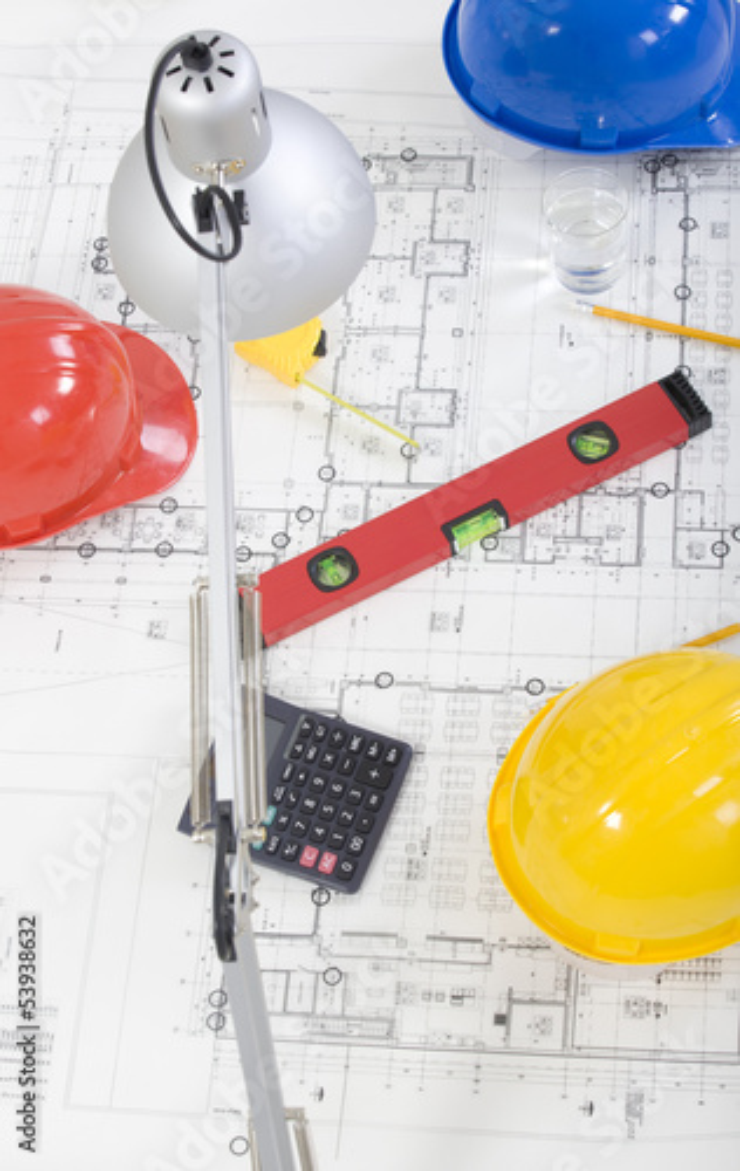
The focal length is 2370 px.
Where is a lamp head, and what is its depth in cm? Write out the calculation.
Pixel: (258, 174)
Edges: (186, 43), (286, 329)
Span in the image = √((286 − 186)² + (329 − 43)²) = 303 px
Real span ≈ 18.5 cm
Distance from the camera = focal length × real span / span in the image = 2370 × 18.5 / 303 = 144.7 cm
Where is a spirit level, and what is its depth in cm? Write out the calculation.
Pixel: (481, 504)
Edges: (265, 612), (696, 396)
Span in the image = √((696 − 265)² + (612 − 396)²) = 482 px
Real span ≈ 34.4 cm
Distance from the camera = focal length × real span / span in the image = 2370 × 34.4 / 482 = 169.1 cm
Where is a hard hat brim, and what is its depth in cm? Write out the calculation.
Pixel: (155, 427)
Edges: (139, 500), (162, 350)
Span in the image = √((162 − 139)² + (500 − 350)²) = 152 px
Real span ≈ 11.1 cm
Distance from the camera = focal length × real span / span in the image = 2370 × 11.1 / 152 = 173.1 cm
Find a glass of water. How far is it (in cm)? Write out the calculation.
Pixel: (586, 228)
Edges: (584, 167), (591, 293)
Span in the image = √((591 − 584)² + (293 − 167)²) = 126 px
Real span ≈ 9.5 cm
Distance from the camera = focal length × real span / span in the image = 2370 × 9.5 / 126 = 178.7 cm
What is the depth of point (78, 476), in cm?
166.6
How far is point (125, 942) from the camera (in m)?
1.614
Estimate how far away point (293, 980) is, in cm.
159.8
